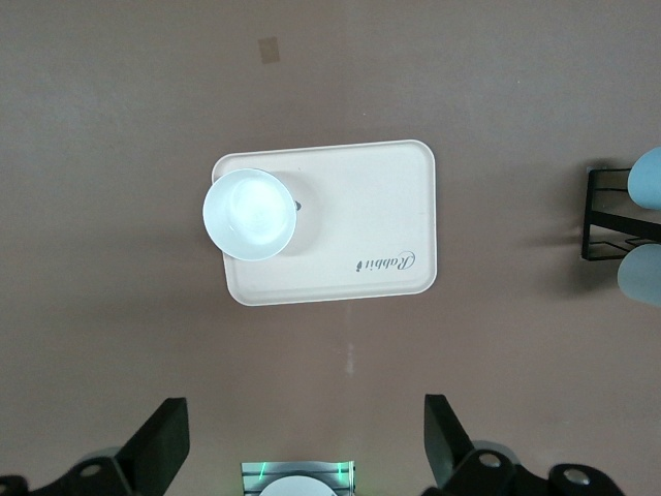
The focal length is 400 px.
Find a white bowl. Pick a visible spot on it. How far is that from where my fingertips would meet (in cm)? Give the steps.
Where the fingertips would meet: at (308, 403), depth ≈ 16.4 cm
White bowl: at (248, 215), depth ≈ 55.3 cm
Forward = object depth - fingertip depth = 55.3 - 16.4 = 38.9 cm
Right of the fingertips ≈ -10.8 cm
Down from the fingertips ≈ -11.3 cm
Straight-line distance = √(forward² + right² + down²) = √(38.9² + (-10.8)² + (-11.3)²) = 41.9 cm
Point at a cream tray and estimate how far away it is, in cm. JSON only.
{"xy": [351, 217], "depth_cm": 57.1}
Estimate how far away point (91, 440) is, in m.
0.660
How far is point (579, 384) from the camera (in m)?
0.639
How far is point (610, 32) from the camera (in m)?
0.516
